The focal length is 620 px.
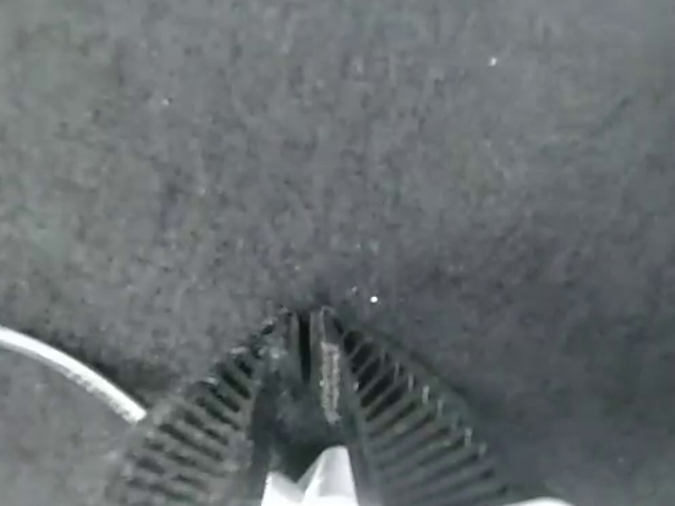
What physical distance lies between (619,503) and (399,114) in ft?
0.311

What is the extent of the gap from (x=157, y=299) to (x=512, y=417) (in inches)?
2.98

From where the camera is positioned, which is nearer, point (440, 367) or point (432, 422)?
point (432, 422)

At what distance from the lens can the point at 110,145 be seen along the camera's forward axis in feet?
0.384

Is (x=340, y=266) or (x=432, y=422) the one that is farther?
(x=340, y=266)

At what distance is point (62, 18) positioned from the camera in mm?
112

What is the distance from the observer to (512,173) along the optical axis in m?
0.116

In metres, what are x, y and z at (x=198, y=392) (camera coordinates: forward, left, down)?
(0.103, 0.023, 0.023)

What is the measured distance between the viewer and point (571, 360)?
4.91 inches

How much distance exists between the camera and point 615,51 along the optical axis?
0.109 m

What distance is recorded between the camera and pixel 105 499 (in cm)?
8.4

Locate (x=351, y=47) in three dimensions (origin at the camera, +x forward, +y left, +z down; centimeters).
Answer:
(11.1, -0.2, -3.7)

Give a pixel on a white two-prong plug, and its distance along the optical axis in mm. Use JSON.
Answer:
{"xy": [307, 503], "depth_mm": 129}

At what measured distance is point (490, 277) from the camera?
0.121 m

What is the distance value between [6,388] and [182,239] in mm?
49

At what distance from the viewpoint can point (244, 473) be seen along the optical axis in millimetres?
92

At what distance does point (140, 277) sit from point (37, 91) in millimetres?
38
